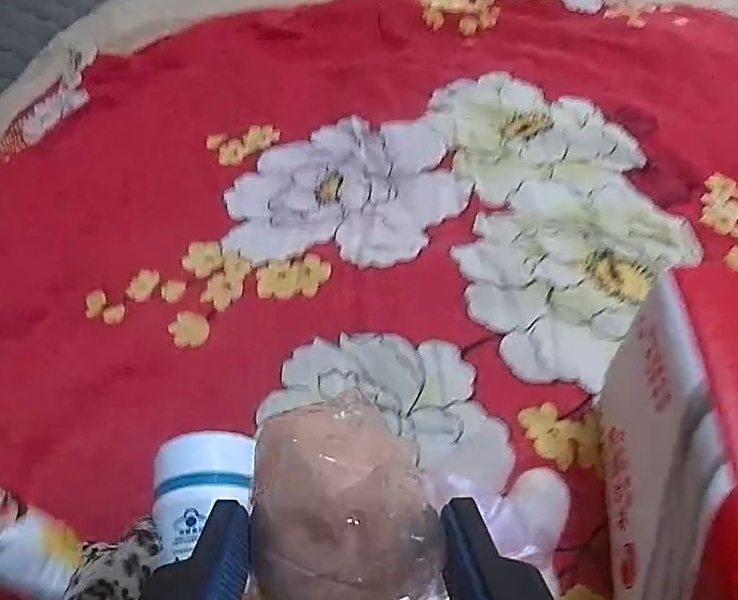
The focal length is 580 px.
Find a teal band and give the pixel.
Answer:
(203,478)

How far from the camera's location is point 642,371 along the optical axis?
176 mm

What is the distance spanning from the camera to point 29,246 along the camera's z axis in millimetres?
380

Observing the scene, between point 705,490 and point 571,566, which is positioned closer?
point 705,490

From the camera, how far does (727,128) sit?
14.66 inches

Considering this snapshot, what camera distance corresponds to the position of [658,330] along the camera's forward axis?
0.547ft

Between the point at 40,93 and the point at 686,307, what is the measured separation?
0.731 metres

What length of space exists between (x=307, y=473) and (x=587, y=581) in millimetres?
132

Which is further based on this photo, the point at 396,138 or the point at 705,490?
the point at 396,138

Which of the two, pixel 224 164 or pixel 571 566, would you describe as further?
pixel 224 164

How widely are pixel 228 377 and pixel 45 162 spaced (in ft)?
1.195

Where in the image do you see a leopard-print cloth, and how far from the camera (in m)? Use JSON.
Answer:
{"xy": [100, 571], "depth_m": 0.160}

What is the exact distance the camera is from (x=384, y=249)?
317 millimetres

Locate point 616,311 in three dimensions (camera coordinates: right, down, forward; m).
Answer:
(0.120, 0.003, 0.261)

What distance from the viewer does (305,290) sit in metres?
0.302

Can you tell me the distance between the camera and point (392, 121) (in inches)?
16.26

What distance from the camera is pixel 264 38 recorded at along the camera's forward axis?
0.545m

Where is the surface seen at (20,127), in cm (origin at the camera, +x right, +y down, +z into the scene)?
(-39.3, -20.9, 54.9)

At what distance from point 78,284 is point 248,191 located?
0.130 metres
